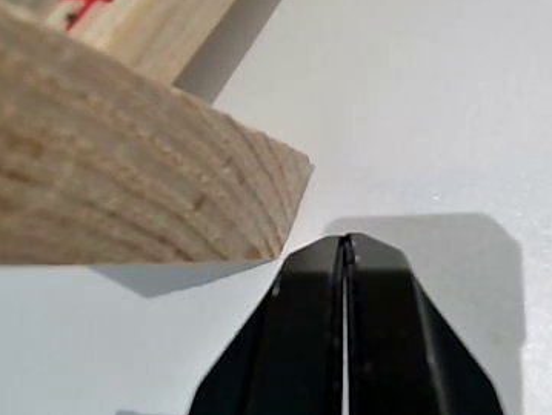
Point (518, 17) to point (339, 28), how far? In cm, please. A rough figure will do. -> Looks like 5 centimeters.
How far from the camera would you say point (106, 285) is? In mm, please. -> The camera is 135 millimeters from point (106, 285).
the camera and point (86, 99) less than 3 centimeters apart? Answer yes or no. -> No
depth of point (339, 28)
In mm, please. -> It's about 126 millimeters away.
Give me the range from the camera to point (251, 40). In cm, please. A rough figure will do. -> Close to 14 centimeters.
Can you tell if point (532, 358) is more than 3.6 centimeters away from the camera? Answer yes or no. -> Yes
